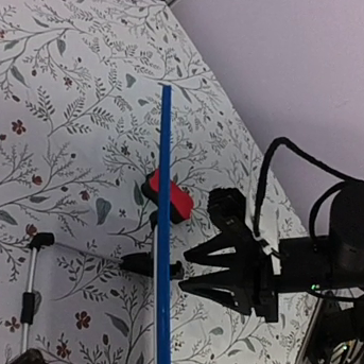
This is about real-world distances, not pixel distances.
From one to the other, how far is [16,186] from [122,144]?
0.534ft

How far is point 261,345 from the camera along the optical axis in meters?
0.466

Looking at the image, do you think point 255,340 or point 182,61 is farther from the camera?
point 182,61

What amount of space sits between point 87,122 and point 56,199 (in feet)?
0.381

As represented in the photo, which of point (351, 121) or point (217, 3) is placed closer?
point (351, 121)

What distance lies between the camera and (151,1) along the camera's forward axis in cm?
69.2

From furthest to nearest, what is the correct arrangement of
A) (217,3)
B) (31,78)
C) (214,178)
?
(217,3) > (214,178) > (31,78)

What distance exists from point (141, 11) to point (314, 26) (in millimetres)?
346

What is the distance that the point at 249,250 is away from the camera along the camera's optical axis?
1.124 feet

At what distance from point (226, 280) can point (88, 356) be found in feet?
0.490

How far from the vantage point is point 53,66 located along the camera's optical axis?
41.6 centimetres

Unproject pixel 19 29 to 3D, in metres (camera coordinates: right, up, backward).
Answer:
(-0.204, 0.191, -0.396)

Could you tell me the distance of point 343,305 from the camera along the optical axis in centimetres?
69.5

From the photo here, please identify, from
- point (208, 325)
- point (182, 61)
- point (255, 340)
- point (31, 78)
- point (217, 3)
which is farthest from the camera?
point (217, 3)

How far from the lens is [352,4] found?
60.3 cm

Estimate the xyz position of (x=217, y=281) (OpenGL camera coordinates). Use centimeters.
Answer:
(3.4, -9.8, -34.5)

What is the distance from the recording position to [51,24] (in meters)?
0.443

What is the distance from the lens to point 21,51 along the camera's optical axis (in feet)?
1.267

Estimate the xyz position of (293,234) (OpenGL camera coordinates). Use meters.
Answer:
(0.220, -0.103, -0.688)

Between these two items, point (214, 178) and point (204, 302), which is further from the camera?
point (214, 178)

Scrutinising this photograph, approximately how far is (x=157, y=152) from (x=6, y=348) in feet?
1.054

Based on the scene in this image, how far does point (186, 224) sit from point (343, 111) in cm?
43.2

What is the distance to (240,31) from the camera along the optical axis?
29.14 inches
